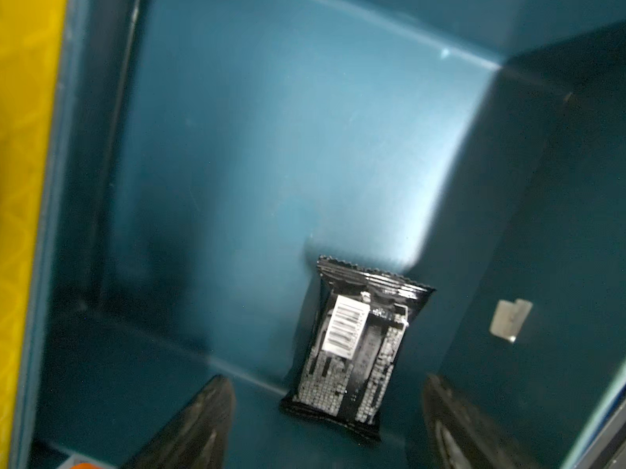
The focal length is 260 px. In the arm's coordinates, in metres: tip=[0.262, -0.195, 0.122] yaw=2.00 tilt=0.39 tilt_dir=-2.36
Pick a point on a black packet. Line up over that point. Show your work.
Black packet: pixel (375, 300)
Where the gripper would land: (336, 341)
Gap right in the picture: about 0.018 m
Gap up in the picture: about 0.018 m
Picture right, in the arm's axes = (cos(yaw), sin(yaw)) = (cos(2.00), sin(2.00)) = (-0.416, 0.909)
Picture up, in the arm's axes = (-sin(yaw), cos(yaw)) = (-0.909, -0.416)
Move = gap right * picture right + gap up * picture up = 0.018 * (-0.416, 0.909) + 0.018 * (-0.909, -0.416) = (-0.024, 0.009) m
Goal = tip + move = (0.262, -0.195) + (-0.024, 0.009) = (0.238, -0.186) m
Length of the move = sqrt((-0.024)^2 + 0.009^2) = 0.026 m
Lined up to begin with (within 0.02 m)? 0.026 >= 0.02, so no
